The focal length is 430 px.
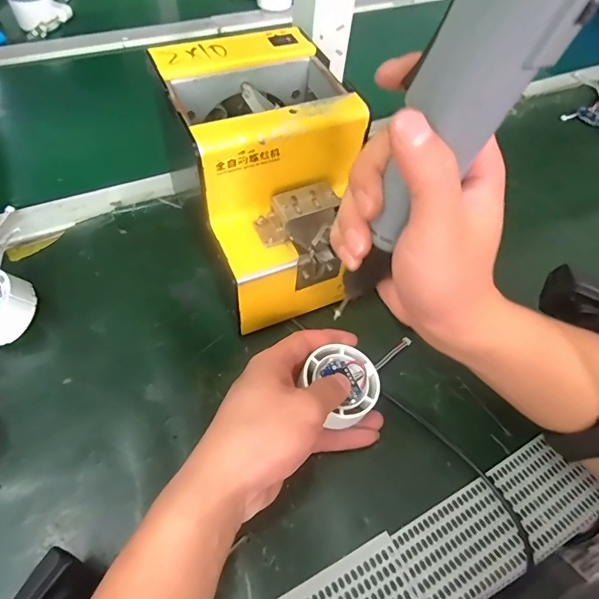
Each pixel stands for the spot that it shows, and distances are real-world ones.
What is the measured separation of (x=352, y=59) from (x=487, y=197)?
1.222 feet

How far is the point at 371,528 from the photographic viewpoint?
27.6cm

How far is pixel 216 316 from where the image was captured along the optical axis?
1.176 feet

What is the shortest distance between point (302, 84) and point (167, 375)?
255 mm

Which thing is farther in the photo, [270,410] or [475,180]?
[270,410]

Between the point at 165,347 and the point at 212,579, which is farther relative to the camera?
the point at 165,347

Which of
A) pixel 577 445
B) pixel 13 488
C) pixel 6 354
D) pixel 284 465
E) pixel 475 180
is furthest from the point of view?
pixel 6 354

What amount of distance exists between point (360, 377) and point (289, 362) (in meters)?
0.060

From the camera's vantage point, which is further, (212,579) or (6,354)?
(6,354)

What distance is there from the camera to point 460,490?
0.939ft

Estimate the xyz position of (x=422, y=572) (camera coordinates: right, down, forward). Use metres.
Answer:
(0.075, 0.167, 0.263)

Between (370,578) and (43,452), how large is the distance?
229 mm

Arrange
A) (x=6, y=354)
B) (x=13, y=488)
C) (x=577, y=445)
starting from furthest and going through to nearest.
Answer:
(x=6, y=354) → (x=13, y=488) → (x=577, y=445)

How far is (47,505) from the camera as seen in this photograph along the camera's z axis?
272 millimetres

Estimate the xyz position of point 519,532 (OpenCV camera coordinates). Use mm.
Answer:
(139, 147, 271)

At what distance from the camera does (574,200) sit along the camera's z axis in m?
0.497

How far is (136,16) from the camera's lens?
0.915m

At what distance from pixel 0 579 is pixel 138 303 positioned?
0.653ft

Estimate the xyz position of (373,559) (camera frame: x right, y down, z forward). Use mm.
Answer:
(46, 161, 266)

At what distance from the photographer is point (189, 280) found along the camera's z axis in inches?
14.82

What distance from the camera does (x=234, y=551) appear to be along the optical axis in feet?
0.849

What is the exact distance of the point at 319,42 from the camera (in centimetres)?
38.3

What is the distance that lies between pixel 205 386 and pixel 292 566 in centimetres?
13.2
